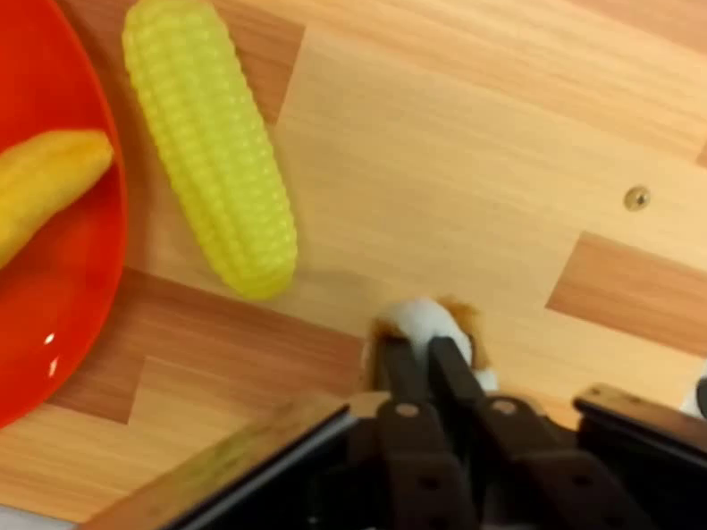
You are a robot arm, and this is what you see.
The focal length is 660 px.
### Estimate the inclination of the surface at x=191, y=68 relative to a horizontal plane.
around 19°

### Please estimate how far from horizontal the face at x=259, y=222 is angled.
around 39°

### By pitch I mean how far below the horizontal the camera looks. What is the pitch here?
around 72°

